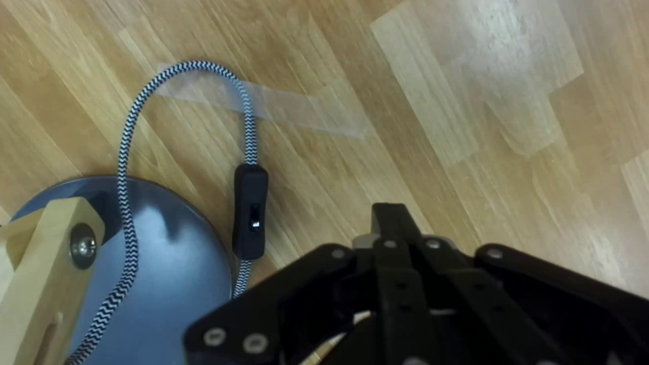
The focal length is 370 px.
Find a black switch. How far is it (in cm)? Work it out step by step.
Location: (251, 175)
Endpoints: (248, 260), (252, 164)
Size in pixels = √((252 - 248)² + (260 - 164)²) = 96 px
Physical size ≈ 6.1 cm
Depth = focal length × physical size / size in pixels = 370 × 6.1 / 96 = 23.5 cm
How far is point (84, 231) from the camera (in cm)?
17.6
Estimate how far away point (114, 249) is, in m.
0.226
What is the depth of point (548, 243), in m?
0.268
